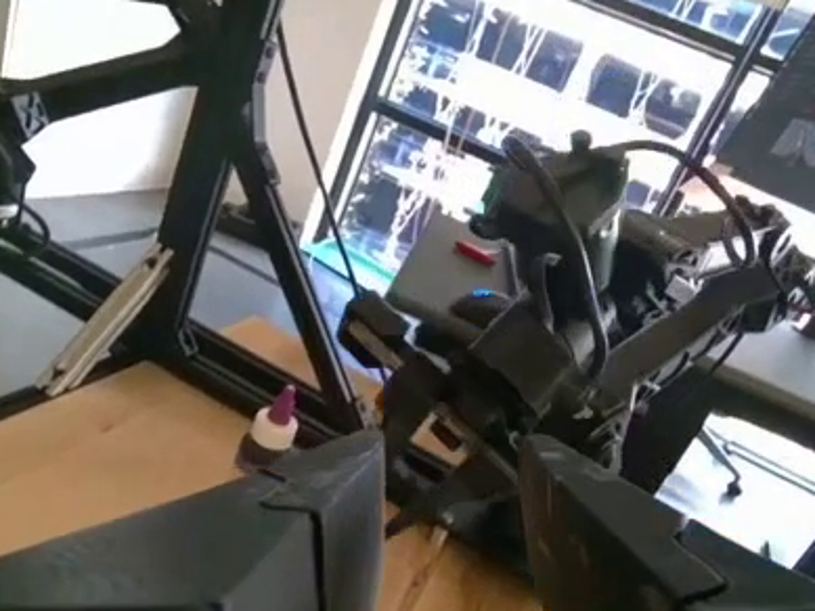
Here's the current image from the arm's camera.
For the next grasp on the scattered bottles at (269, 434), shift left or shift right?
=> Left.
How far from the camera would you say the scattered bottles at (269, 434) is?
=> About 0.430 metres.
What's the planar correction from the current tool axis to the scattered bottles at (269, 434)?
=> 0.092 metres to the left, 0.150 metres down.
